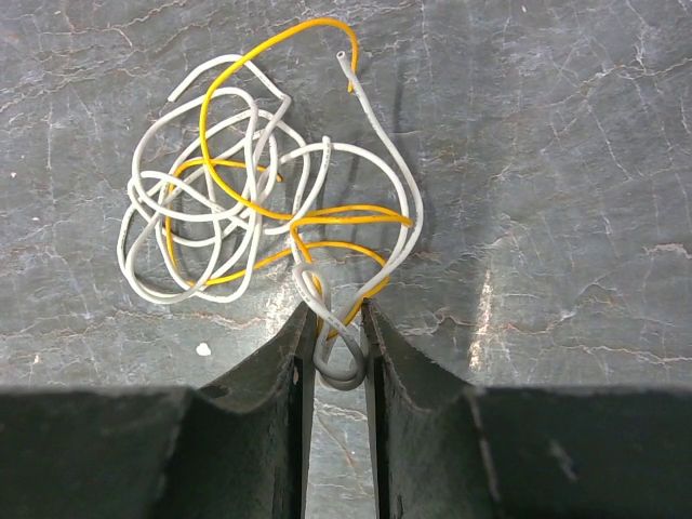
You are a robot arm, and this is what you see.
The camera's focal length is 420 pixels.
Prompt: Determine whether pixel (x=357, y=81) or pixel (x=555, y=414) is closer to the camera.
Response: Pixel (x=555, y=414).

